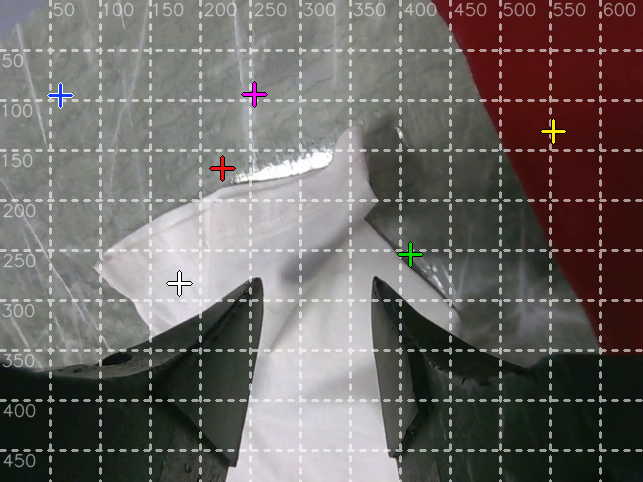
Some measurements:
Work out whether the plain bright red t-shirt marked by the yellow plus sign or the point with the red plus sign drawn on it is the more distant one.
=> The point with the red plus sign drawn on it
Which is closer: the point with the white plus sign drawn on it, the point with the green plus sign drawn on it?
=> The point with the green plus sign drawn on it
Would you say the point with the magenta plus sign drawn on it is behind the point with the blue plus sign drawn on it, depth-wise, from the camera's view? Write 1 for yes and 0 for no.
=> 0
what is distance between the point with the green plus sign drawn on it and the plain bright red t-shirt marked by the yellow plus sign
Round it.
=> 9 cm
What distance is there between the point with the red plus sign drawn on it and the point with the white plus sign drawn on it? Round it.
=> 8 cm
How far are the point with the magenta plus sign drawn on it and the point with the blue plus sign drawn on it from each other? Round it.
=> 13 cm
